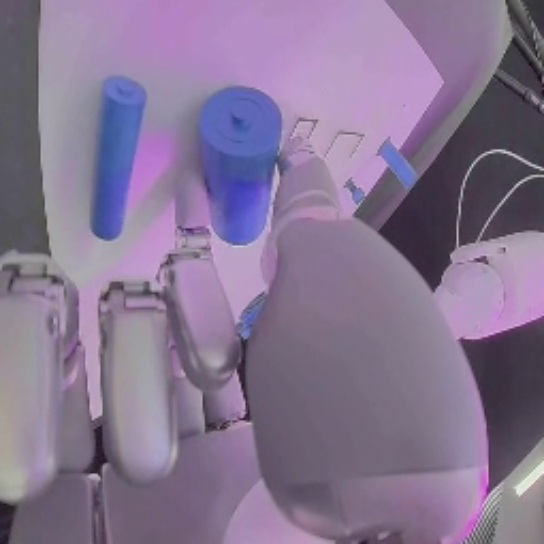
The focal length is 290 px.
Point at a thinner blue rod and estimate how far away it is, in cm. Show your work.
Pixel: (114, 158)
Opposite edges: (106, 240), (126, 79)
Size in the image = √((126 − 106)² + (240 − 79)²) = 162 px
Real size ≈ 5.0 cm
Depth = focal length × real size / size in the image = 290 × 5.0 / 162 = 9.0 cm
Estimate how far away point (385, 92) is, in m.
0.203
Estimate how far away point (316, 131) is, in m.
0.156
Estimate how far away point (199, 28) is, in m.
0.087
